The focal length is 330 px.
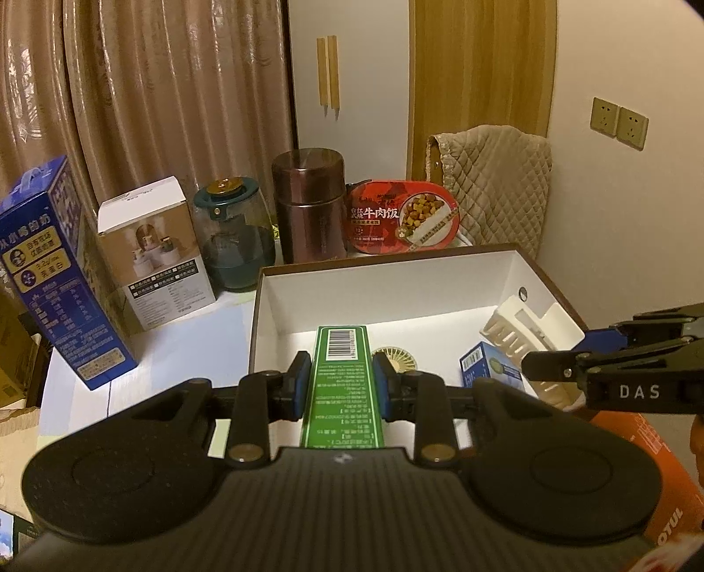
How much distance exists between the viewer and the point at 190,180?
1203 mm

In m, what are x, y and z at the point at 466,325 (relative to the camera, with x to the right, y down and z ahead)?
(0.177, 0.067, 0.445)

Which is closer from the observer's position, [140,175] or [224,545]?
[224,545]

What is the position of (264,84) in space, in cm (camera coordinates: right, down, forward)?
(-32.4, -79.8, 115.0)

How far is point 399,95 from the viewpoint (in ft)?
1.910

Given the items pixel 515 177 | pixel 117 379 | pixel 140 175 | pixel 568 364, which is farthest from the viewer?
pixel 140 175

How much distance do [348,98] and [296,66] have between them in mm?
449

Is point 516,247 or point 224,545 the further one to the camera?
point 516,247

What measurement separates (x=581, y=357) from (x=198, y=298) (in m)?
0.492

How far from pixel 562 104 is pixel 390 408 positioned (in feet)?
3.207

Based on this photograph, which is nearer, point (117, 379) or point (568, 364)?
point (568, 364)

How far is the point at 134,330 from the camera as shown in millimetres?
447

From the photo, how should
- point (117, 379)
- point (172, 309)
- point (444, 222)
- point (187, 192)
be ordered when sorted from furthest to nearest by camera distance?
point (187, 192), point (444, 222), point (172, 309), point (117, 379)

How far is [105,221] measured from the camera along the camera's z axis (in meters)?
0.355

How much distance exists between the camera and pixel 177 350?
1.384 feet

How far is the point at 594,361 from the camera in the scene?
0.127 m

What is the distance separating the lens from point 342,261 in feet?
1.258

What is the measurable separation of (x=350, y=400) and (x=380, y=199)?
0.468 meters

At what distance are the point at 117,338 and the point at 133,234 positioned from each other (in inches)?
5.49

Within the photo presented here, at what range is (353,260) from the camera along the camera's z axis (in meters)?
0.385

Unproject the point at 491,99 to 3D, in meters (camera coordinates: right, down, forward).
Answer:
(0.339, -0.410, 0.614)

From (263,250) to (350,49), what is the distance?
57.5 centimetres

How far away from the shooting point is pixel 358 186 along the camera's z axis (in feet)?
1.777
